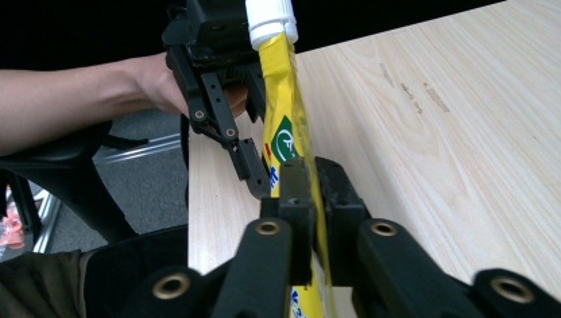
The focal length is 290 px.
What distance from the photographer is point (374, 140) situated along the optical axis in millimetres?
309

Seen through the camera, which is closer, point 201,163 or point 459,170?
point 459,170

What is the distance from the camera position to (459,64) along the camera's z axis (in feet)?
1.156

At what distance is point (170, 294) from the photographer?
0.171ft

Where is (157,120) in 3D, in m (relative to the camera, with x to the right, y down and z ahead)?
(-0.560, -0.175, 1.324)

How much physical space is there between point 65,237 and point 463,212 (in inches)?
50.71

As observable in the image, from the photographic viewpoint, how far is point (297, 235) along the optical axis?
77 mm

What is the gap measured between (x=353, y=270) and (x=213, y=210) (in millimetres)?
233

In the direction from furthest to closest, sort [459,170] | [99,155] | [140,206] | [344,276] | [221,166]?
[99,155], [140,206], [221,166], [459,170], [344,276]

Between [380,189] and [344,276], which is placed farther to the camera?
[380,189]

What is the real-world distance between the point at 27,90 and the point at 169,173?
0.880 m

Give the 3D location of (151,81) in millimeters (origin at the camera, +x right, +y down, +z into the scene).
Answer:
(-121, -73, 274)

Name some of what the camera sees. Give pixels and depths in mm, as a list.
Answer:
- pouch (283, 85): 119 mm
- cap (270, 18): 116 mm

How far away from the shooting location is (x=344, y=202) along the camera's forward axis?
7.9cm

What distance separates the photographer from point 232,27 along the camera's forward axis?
0.618 ft

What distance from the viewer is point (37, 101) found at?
0.980 ft

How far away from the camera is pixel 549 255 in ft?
0.727

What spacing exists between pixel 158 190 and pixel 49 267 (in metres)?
0.770
